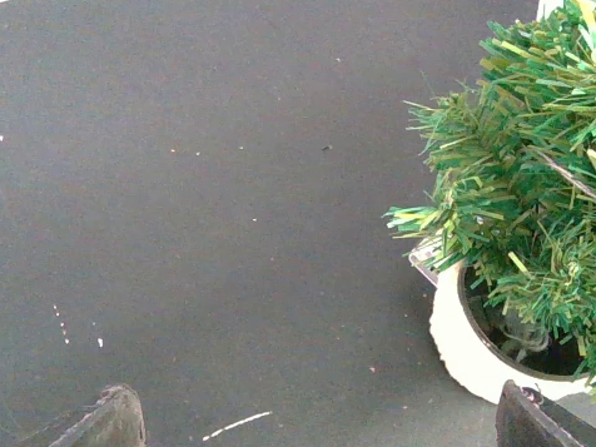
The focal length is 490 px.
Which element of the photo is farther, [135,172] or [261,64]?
[261,64]

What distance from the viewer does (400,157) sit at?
42.3cm

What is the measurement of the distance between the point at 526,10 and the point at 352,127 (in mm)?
307

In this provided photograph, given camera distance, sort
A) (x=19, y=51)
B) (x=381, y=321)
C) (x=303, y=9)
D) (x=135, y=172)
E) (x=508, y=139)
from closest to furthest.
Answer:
(x=508, y=139), (x=381, y=321), (x=135, y=172), (x=19, y=51), (x=303, y=9)

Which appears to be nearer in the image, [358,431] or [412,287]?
[358,431]

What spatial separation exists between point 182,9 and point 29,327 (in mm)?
358

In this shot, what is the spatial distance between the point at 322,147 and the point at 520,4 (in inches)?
13.77

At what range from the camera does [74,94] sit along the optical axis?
439 millimetres

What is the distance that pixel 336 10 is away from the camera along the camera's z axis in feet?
1.78

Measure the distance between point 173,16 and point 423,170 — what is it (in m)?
0.30

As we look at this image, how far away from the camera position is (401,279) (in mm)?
353

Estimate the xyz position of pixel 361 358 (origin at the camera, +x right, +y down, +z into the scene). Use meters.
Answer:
(0.041, 0.088, 0.317)

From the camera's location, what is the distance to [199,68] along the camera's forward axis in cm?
47.1

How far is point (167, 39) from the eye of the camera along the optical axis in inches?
19.36

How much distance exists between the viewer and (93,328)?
31.7 cm

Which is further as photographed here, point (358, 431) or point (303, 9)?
point (303, 9)

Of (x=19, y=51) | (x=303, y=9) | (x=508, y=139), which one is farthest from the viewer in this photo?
(x=303, y=9)

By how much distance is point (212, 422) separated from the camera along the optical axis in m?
0.29

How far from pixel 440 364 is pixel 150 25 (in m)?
0.42

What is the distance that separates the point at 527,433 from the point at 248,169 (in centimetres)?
34.4

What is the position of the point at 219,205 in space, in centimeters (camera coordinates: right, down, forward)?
(-5.9, -1.3, 38.1)

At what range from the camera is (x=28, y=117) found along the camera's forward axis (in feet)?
1.38

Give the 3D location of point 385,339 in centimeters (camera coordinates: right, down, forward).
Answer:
(5.9, 7.8, 32.6)
